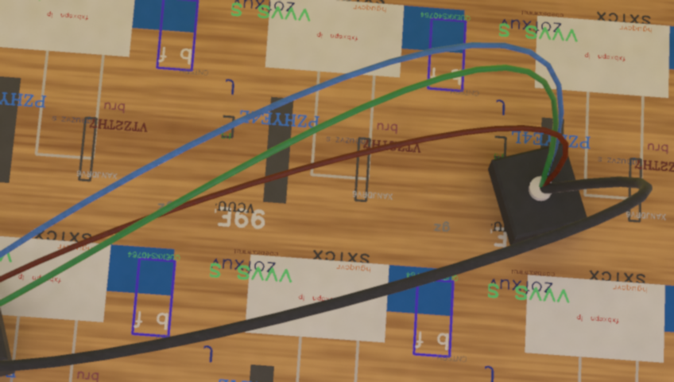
Query: Quick sanity check: point (377, 279) more than 7.7 ft out from the camera?
Result: no
Query: What's the depth of point (341, 212) in this frame? I need it in feet. Round it.
Result: ~5 ft
Query: More than 8 ft between the camera and point (419, 291)?
Result: no
Query: Point (249, 381) is how far from the camera? I need it in feet. Round it.
Result: ~5 ft
Query: If I'm looking through this camera, how far away is point (504, 228)? I need it in feet. Round it.
Result: ~5 ft
